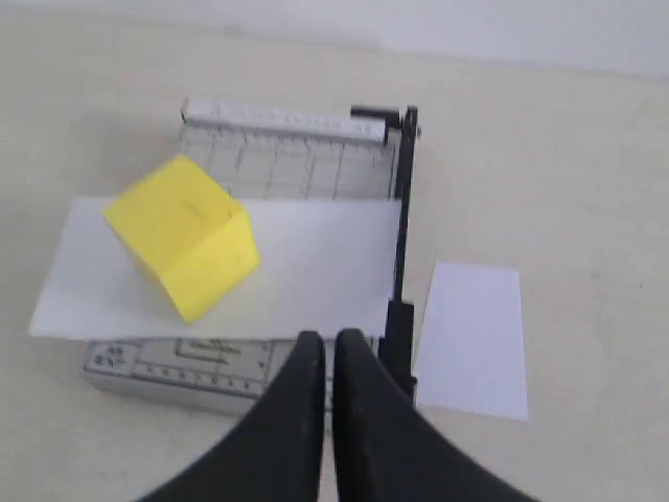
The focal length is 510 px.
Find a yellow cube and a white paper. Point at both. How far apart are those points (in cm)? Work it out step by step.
Yellow cube: pixel (180, 224), depth ≈ 30.5 cm
White paper: pixel (470, 363), depth ≈ 35.6 cm
Offset across the image ≈ 20.8 cm
Depth offset = 35.6 - 30.5 = 5.1 cm
Straight-line distance = √(offset across the image² + depth offset²) = √(20.8² + 5.1²) = 21.4 cm
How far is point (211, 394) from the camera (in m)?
0.311
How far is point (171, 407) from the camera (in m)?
0.346
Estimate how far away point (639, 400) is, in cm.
33.8
